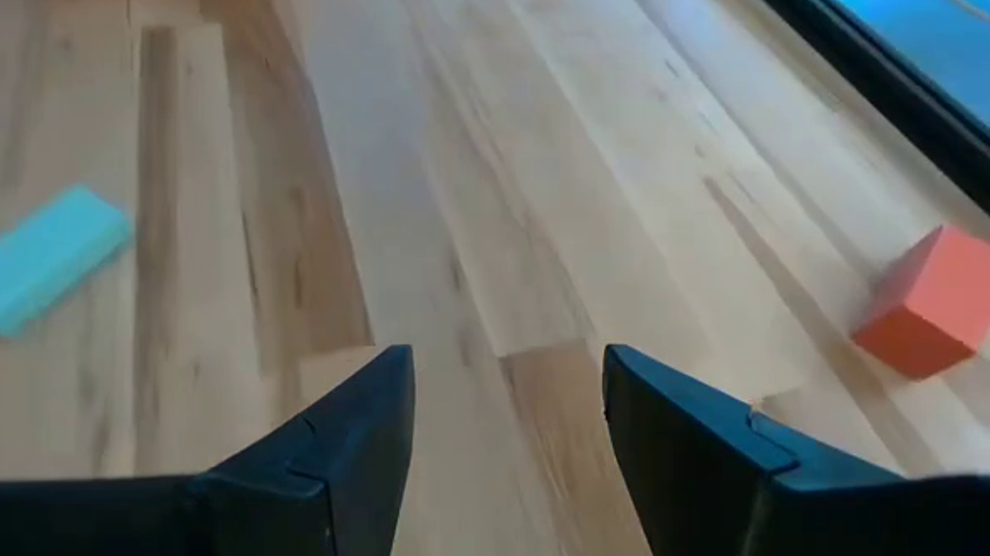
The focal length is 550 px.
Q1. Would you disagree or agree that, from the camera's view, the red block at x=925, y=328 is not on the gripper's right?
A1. Disagree.

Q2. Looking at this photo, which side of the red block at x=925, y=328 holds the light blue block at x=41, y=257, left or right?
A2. Left.

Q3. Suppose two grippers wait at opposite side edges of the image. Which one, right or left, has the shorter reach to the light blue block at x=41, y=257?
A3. Left.

